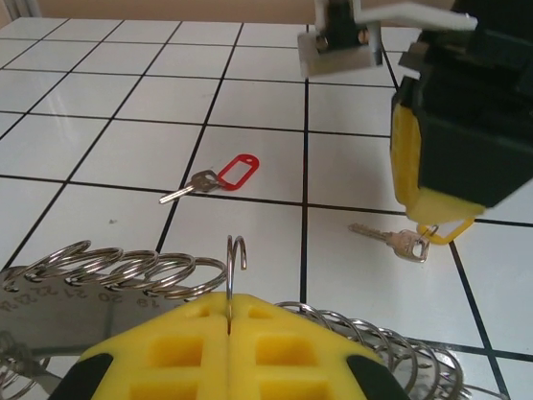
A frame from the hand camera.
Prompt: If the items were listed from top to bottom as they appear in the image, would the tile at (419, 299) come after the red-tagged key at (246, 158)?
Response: yes

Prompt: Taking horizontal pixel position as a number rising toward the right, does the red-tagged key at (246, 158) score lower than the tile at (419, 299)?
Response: yes

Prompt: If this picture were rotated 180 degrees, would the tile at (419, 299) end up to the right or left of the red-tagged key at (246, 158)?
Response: left

